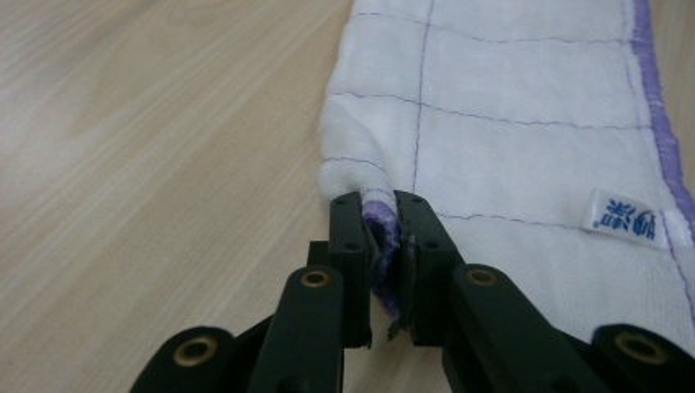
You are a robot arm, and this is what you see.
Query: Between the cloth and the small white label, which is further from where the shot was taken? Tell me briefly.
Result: My answer is the cloth.
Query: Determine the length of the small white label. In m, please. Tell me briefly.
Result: 0.024 m.
